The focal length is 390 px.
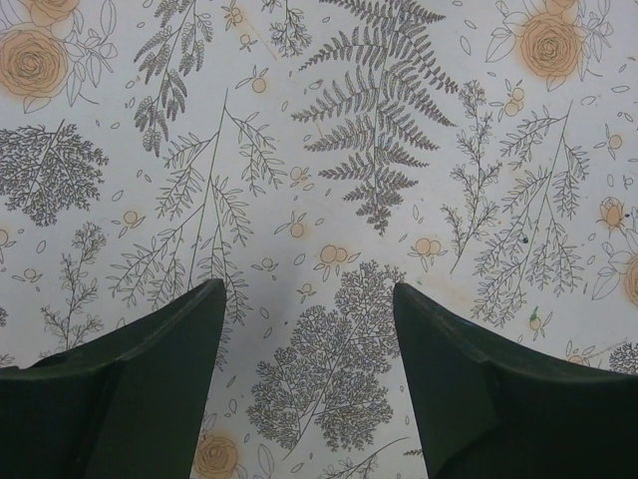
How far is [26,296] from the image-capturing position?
22.0cm

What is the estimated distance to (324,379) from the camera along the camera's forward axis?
0.24 m

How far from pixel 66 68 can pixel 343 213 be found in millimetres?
178

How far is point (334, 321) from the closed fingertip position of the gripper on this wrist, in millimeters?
98

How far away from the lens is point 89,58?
21.9 cm

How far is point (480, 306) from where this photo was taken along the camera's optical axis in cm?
25.1

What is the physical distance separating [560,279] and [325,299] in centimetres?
15.8

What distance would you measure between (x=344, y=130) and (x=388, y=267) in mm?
88

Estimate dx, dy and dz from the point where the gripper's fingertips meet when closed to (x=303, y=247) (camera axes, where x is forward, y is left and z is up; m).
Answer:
(0.087, 0.003, 0.015)

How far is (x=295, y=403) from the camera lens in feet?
0.79

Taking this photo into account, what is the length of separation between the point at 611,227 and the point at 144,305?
12.01 inches

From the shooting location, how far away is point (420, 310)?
112mm

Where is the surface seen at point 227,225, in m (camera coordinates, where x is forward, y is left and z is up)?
(0.231, 0.049, 0.011)

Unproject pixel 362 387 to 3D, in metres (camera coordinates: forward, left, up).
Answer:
(0.245, -0.032, -0.090)

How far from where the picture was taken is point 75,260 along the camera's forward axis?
8.76 inches

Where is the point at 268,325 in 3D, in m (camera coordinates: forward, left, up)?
(0.236, 0.026, -0.050)

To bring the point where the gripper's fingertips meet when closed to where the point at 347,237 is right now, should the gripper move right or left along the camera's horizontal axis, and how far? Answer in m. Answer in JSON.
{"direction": "right", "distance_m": 0.024}

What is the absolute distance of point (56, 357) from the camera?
3.02 inches

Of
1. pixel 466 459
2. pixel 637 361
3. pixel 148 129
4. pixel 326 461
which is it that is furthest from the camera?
pixel 637 361

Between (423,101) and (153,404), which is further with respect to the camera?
(423,101)

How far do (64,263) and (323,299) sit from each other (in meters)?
0.15

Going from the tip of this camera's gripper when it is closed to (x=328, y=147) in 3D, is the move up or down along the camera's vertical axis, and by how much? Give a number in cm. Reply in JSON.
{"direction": "up", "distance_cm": 7.6}

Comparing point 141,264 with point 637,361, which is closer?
point 141,264

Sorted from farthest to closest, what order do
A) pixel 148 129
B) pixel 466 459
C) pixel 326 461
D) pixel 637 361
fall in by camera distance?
pixel 637 361
pixel 326 461
pixel 148 129
pixel 466 459

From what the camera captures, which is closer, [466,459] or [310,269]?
[466,459]

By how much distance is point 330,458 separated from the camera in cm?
24.4

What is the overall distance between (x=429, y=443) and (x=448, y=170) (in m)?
0.18
